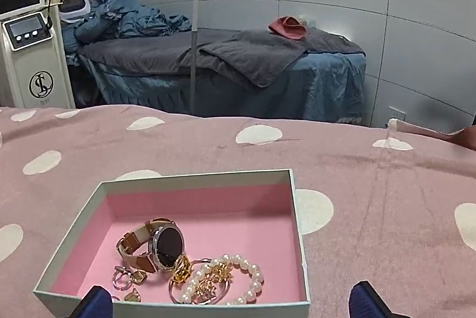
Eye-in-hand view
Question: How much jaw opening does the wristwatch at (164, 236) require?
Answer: 2 in.

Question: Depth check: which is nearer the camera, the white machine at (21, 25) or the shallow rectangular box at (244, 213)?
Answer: The shallow rectangular box.

